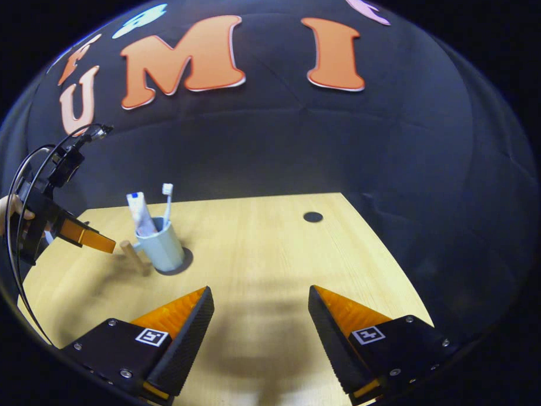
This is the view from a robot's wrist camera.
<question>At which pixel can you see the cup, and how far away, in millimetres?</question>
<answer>(162, 245), 303 millimetres</answer>
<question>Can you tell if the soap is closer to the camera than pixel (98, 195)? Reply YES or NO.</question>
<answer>I don't see the soap anywhere in the frame.</answer>
